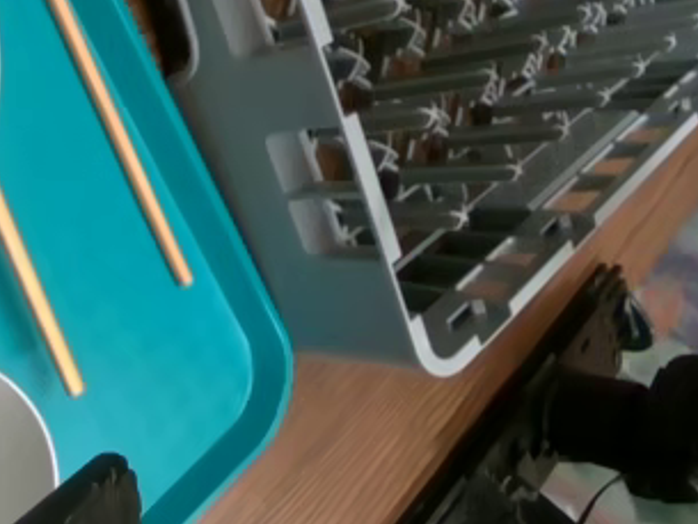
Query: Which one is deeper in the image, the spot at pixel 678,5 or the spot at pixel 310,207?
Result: the spot at pixel 678,5
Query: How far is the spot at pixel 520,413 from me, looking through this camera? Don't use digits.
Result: fifty-two centimetres
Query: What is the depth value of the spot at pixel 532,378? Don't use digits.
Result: fifty-five centimetres
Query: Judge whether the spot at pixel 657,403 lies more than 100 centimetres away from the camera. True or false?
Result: false
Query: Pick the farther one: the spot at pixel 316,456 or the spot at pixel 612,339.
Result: the spot at pixel 612,339
